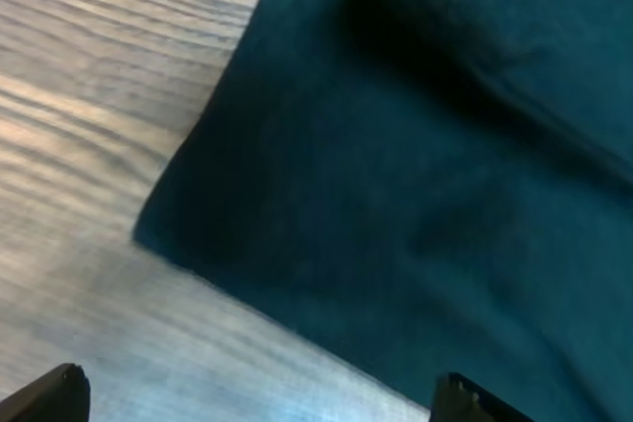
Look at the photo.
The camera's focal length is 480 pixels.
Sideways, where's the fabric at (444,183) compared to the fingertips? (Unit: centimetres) 5.5 right
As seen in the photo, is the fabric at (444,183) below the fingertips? no
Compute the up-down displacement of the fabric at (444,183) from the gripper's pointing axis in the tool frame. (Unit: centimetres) 2.1 up
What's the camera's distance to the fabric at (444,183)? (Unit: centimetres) 14.0
